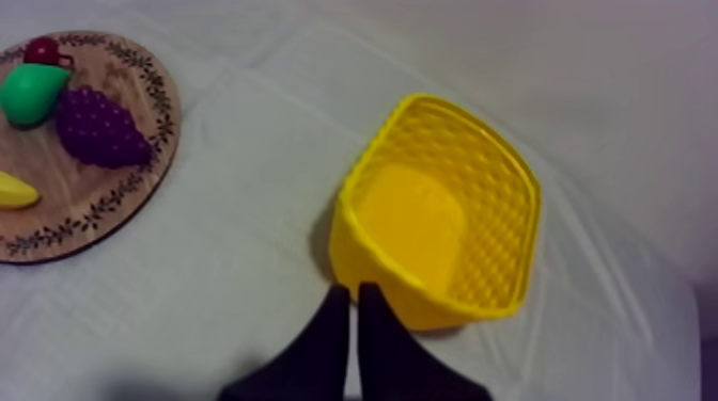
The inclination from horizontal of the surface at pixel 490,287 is 76 deg.
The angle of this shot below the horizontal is 52 deg.
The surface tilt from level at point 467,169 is 81 deg.
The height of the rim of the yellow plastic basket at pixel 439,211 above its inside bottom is 4 inches.
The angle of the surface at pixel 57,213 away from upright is 78 deg.
